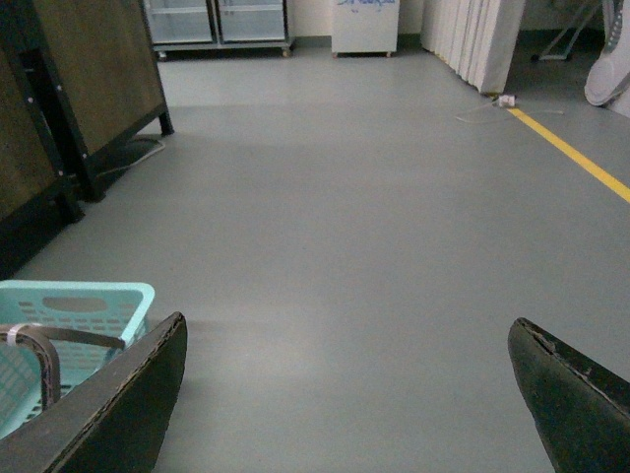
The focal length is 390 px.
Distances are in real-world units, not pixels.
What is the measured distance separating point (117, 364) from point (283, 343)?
2.467 feet

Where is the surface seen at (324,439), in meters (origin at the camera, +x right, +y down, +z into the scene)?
(0.015, 0.324, 0.637)

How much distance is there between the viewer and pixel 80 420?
6.3cm

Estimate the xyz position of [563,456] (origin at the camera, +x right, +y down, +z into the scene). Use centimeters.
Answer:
(5.1, 4.5, 8.0)

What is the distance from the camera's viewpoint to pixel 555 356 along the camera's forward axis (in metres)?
0.082

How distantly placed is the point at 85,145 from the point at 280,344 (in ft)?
3.111

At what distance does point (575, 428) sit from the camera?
0.077m

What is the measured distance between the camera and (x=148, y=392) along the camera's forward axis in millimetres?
78

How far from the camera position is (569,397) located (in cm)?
7.8

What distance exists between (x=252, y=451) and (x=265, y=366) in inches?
6.47

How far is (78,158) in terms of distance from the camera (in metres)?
1.215

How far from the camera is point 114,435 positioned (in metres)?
0.069

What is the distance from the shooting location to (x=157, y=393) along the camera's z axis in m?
0.082

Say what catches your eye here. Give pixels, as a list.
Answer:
- basket (80, 301)

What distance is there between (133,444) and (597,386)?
0.292ft
